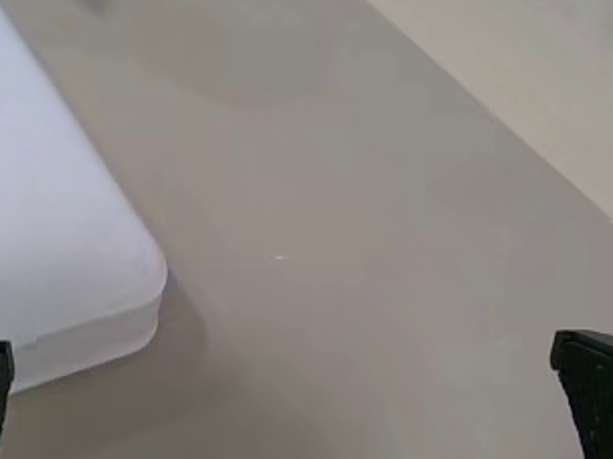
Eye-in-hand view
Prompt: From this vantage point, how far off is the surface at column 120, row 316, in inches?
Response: About 7.2 inches

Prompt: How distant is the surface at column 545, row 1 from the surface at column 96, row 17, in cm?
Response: About 26.0 centimeters

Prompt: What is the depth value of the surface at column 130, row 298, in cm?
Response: About 18.5 centimeters

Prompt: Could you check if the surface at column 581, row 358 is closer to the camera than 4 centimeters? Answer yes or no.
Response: No

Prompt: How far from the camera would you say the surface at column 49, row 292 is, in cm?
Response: About 17.9 centimeters

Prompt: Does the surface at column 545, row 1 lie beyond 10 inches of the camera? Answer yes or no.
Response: Yes

